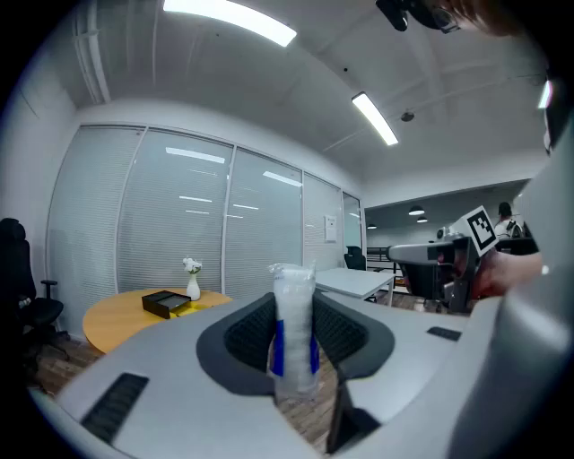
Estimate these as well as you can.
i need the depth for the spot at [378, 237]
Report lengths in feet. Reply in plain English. Roughly 16 feet from the viewpoint.
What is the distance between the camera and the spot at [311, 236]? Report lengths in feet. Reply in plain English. Somewhere near 7 feet.
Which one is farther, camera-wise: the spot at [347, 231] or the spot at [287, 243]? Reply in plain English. The spot at [347, 231] is deeper.
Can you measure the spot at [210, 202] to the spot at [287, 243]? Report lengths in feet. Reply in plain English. approx 4 feet
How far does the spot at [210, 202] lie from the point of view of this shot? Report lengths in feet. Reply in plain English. Its depth is about 4 feet.
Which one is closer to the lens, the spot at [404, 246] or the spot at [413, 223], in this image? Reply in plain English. Pretty sure it's the spot at [404, 246].
